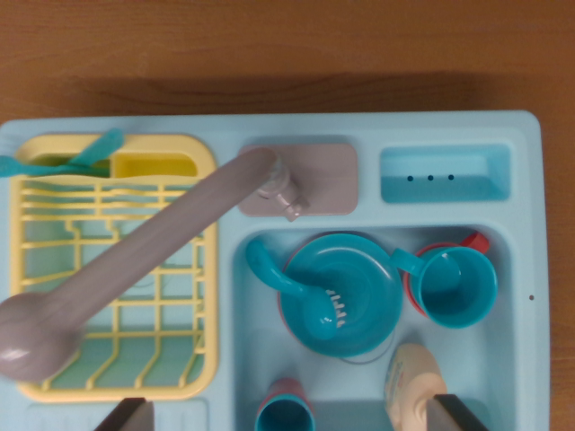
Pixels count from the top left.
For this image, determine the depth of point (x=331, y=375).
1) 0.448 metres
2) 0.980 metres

1

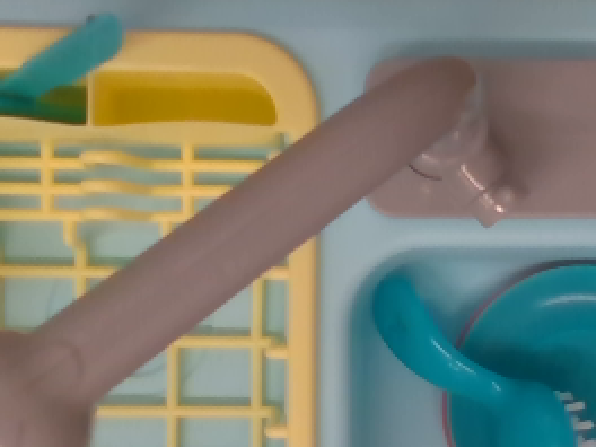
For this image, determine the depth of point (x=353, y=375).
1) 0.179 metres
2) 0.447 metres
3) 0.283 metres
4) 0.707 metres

2

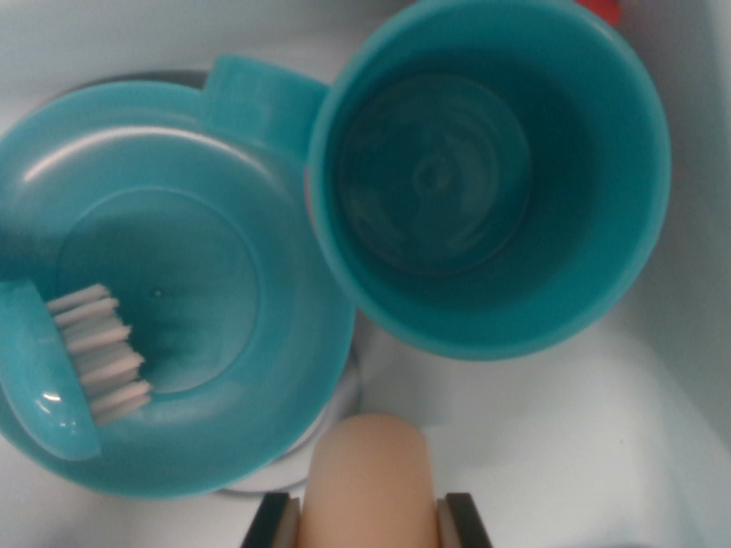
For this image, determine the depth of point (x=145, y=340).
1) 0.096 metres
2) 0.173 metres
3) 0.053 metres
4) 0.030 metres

2

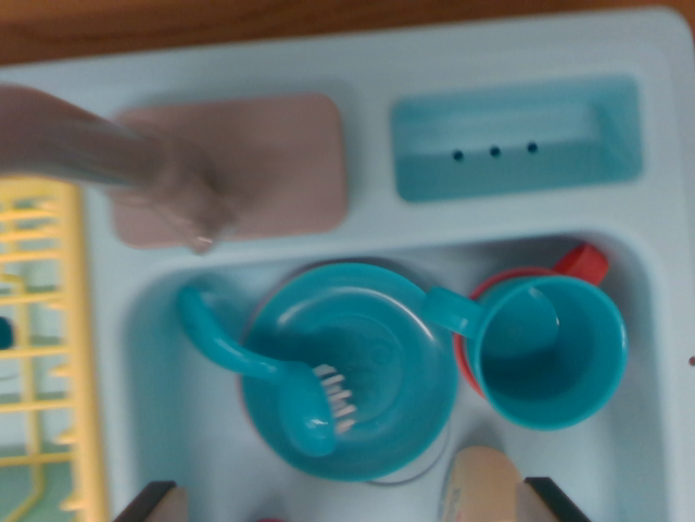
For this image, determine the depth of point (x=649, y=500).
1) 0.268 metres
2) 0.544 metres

1

